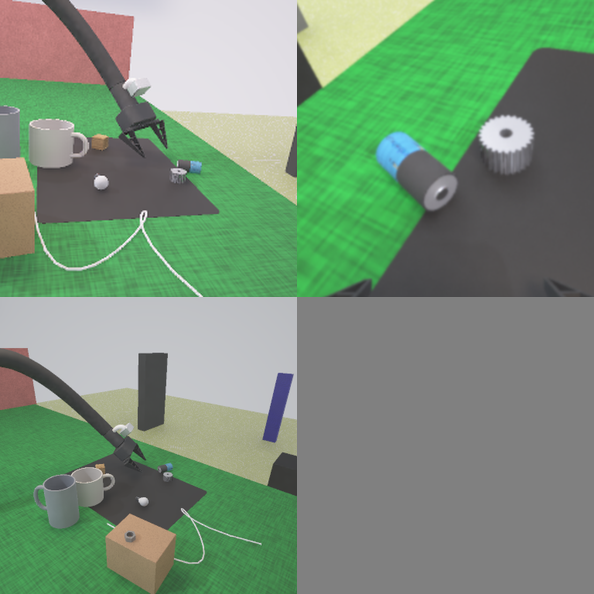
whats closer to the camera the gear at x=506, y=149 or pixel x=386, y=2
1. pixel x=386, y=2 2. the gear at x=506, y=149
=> 2
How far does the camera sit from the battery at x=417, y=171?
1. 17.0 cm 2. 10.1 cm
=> 1
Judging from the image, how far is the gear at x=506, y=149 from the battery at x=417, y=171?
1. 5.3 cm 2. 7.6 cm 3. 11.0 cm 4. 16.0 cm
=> 1
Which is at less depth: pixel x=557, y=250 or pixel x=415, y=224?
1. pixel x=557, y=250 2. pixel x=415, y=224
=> 1
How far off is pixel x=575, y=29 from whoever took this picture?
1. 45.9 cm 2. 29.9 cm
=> 2
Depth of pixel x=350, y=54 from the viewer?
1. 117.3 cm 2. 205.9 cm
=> 2
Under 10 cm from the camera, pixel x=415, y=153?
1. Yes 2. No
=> 2
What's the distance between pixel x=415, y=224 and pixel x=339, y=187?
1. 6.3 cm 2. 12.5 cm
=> 1
